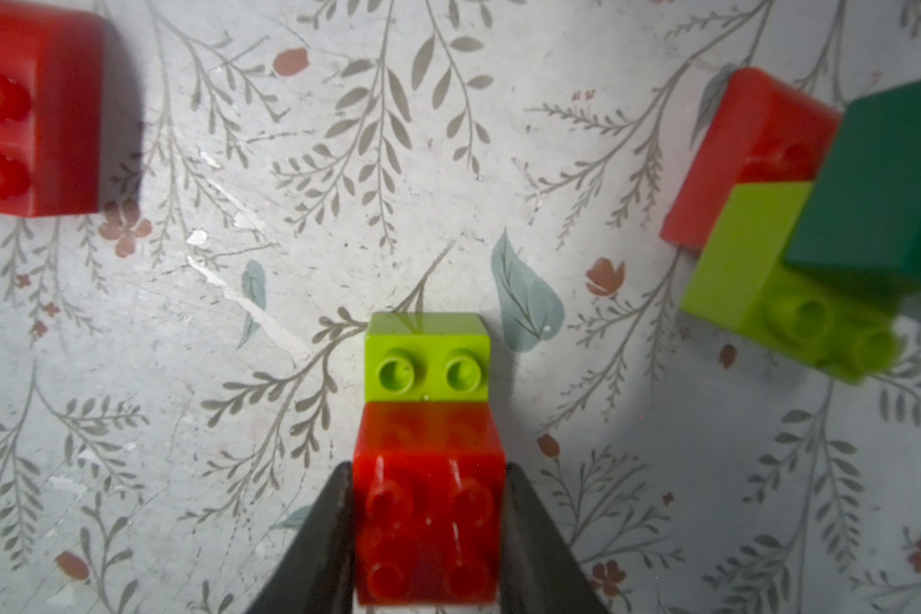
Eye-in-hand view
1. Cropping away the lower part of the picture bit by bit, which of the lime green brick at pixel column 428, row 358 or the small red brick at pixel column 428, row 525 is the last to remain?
The lime green brick
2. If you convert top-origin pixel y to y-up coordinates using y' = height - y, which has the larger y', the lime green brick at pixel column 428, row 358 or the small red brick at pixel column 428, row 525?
The lime green brick
